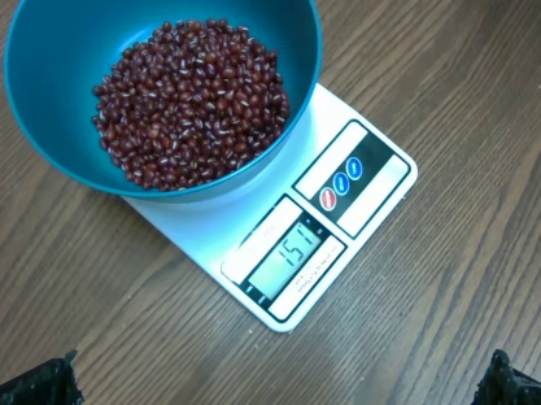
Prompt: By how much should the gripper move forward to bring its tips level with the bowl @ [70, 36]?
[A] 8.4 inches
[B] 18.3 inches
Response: A

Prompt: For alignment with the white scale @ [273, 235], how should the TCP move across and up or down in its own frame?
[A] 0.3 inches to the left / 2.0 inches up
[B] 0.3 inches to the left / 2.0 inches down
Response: B

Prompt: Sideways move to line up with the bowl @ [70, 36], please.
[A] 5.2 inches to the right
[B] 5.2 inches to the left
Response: B

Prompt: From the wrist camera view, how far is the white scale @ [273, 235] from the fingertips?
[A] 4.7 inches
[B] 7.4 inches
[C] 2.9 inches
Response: B

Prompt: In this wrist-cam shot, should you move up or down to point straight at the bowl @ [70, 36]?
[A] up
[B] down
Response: A

